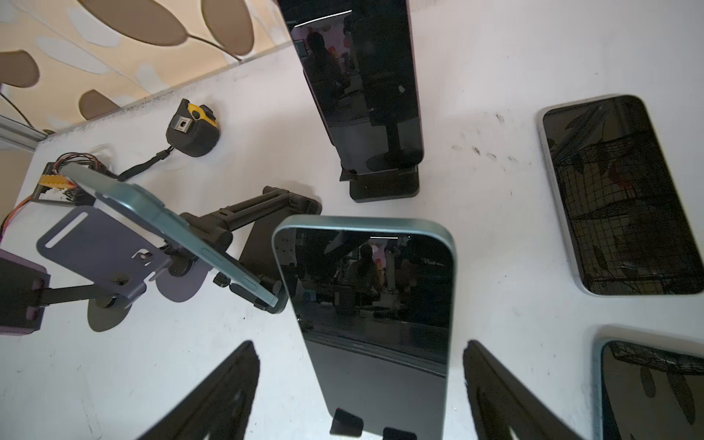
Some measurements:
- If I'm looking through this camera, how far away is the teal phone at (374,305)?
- Approx. 10.0 centimeters
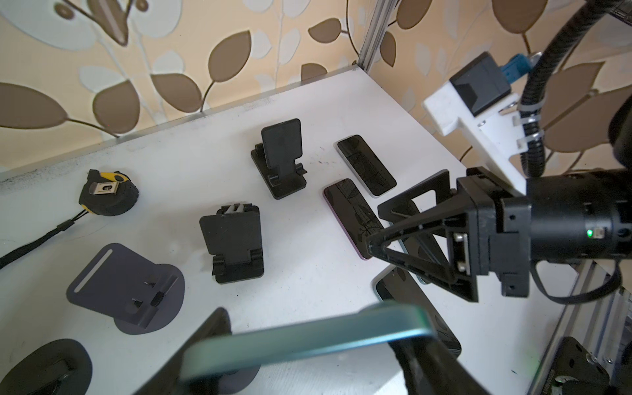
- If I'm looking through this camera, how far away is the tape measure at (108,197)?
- Approx. 32.5 centimeters
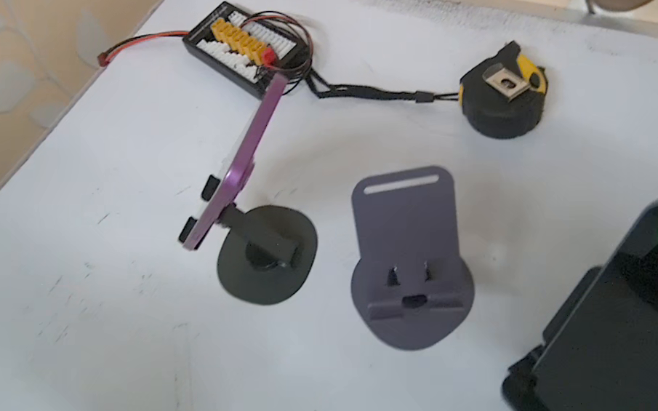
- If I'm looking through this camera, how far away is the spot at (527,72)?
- Approx. 39.3 centimeters
